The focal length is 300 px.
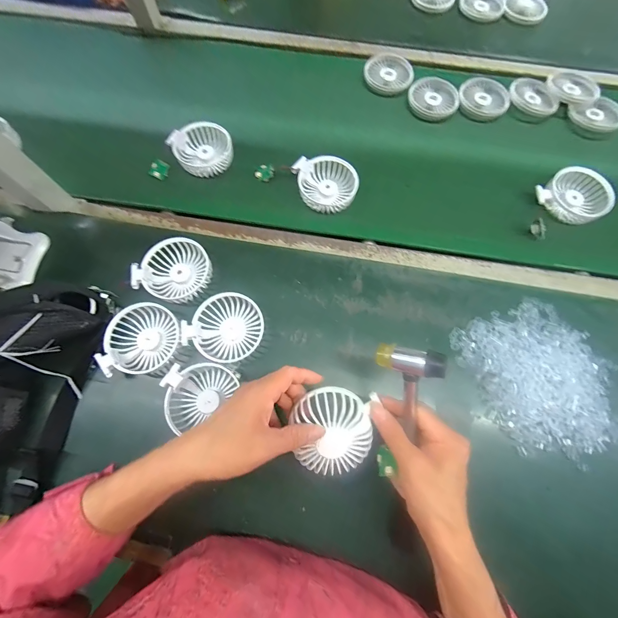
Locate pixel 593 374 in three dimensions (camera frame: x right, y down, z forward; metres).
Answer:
(0.368, 0.085, 0.389)

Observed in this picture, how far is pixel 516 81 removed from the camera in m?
0.541

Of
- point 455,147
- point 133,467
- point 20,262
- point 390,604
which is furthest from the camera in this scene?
point 455,147

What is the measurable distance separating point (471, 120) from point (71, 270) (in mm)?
696

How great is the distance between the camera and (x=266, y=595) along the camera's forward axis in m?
0.242

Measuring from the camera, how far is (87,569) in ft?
0.848

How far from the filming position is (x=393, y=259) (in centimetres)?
44.6

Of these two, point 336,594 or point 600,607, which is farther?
point 600,607

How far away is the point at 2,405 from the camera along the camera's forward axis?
354 mm

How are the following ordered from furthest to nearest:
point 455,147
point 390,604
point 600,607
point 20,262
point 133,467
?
point 455,147, point 20,262, point 600,607, point 390,604, point 133,467

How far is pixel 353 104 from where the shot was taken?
0.550 m

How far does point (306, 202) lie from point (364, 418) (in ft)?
1.065

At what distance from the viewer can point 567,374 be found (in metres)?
0.379

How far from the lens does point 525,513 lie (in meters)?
0.371

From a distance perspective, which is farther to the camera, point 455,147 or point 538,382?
point 455,147

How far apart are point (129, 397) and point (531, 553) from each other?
1.754 ft

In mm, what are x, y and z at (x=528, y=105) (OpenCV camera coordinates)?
(393, -364, 537)

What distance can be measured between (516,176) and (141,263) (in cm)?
59.7

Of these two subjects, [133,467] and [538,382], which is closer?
[133,467]

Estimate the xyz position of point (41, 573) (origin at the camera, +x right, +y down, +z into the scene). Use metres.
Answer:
(-0.204, 0.202, 0.230)

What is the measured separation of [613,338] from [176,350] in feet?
1.918

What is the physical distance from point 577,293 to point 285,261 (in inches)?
16.53

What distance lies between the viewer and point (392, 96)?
549 millimetres
